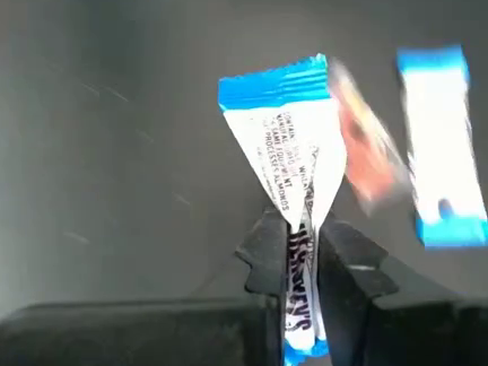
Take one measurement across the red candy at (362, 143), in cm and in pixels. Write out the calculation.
Real span ≈ 6.9 cm
Endpoints: (330, 78), (389, 198)
Span in pixels = √((389 - 330)² + (198 - 78)²) = 134 px
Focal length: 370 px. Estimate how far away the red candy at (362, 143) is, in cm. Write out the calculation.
Depth = focal length · real span / span in pixels = 370 · 6.9 / 134 = 19.1 cm
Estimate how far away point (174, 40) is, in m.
0.201
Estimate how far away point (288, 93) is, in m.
0.106
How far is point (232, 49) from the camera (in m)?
0.199
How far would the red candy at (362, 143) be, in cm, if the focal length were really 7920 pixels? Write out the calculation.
Depth = focal length · real span / span in pixels = 7920 · 6.9 / 134 = 407.8 cm
